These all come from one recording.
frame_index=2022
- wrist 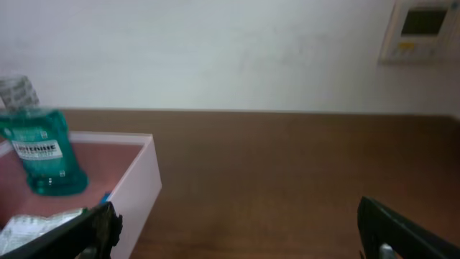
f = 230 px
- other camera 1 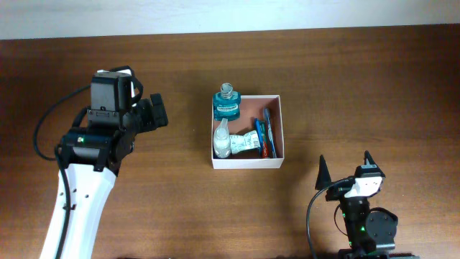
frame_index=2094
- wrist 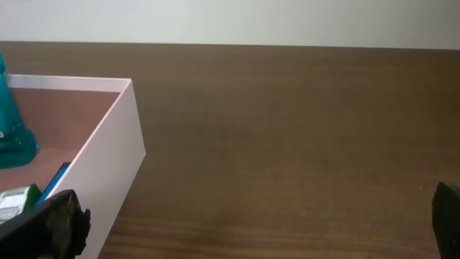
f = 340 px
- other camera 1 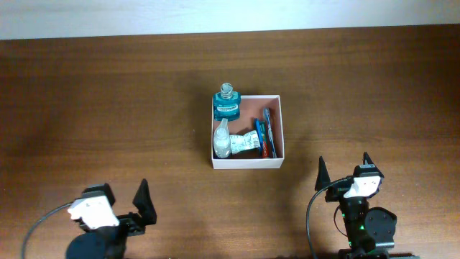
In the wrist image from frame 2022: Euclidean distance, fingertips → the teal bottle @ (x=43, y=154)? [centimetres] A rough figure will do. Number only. 32
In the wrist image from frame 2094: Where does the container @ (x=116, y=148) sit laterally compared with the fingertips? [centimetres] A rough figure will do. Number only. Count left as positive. 11
